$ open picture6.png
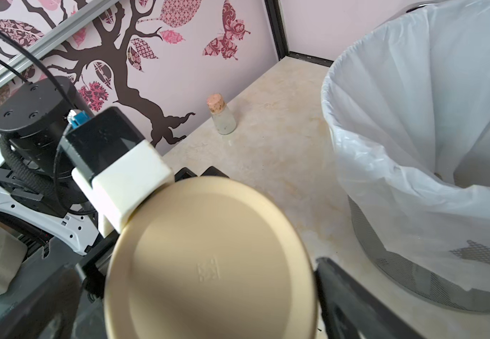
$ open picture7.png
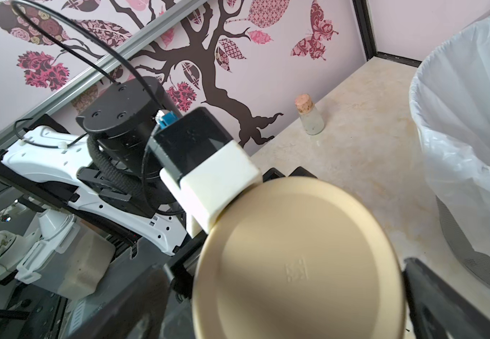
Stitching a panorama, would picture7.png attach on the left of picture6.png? Yes
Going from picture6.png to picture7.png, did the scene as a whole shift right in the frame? Yes
